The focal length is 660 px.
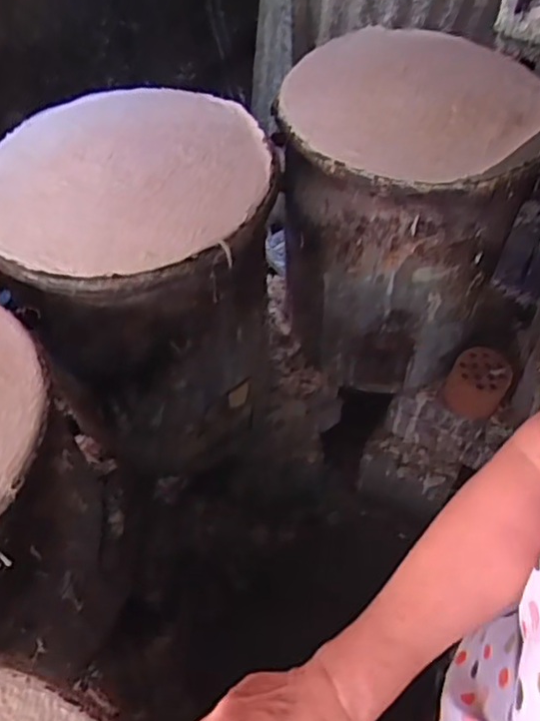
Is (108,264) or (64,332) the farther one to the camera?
(64,332)

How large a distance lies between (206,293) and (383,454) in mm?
648

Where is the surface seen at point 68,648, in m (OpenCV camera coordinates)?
(-0.289, 0.412, 0.935)

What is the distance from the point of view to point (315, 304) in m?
1.10

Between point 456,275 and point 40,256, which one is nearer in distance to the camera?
point 40,256

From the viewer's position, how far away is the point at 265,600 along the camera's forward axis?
4.066ft

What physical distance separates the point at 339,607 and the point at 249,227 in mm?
823

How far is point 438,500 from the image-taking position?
1.28 metres

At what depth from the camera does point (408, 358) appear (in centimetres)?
112.2

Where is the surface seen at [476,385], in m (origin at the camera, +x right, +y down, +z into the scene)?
(0.364, 0.045, 1.157)

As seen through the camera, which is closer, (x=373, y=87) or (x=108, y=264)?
(x=108, y=264)

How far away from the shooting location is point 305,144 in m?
0.88

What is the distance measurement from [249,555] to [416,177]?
0.79 meters

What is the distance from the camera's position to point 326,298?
1.07 metres

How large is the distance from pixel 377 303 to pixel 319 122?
0.969 feet

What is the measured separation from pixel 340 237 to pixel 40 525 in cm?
57.0

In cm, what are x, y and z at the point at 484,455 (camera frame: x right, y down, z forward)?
(40.2, 17.9, 122.6)

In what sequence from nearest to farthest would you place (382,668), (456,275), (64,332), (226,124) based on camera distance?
(382,668)
(64,332)
(226,124)
(456,275)

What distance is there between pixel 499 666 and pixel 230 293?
1.811 ft

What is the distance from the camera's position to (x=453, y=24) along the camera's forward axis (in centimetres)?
146.1

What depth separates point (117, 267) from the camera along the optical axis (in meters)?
0.74

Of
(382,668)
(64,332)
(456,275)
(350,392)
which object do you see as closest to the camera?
(382,668)

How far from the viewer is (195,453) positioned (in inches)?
42.85
